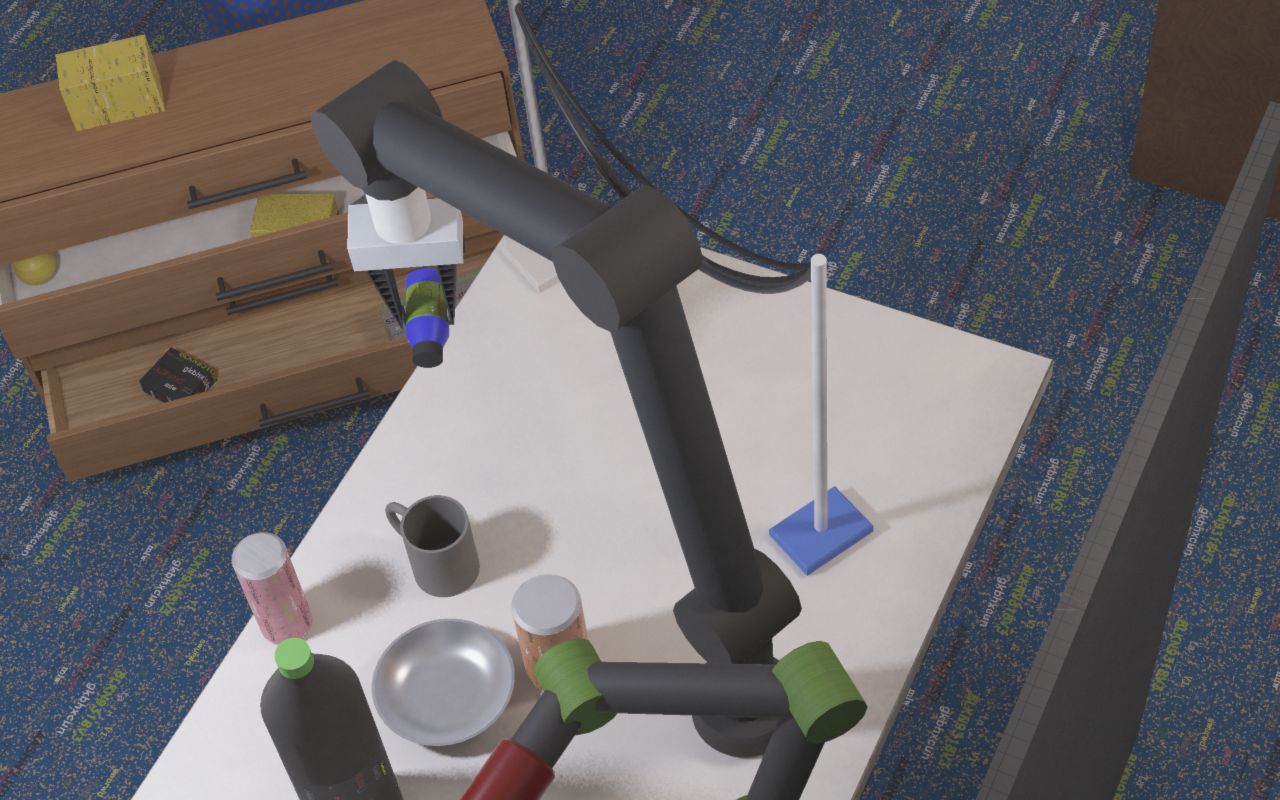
- From the mug at (437, 544), how far is the bottle at (426, 317)?
- Around 0.8 feet
- If I'm looking through this camera, how far away is the can at (546, 617)?
- Around 6.5 feet
- Need to know if the surface at (591, 284) is further from the camera than the bowl at (443, 682). Write 1 for yes and 0 for no.
- 0
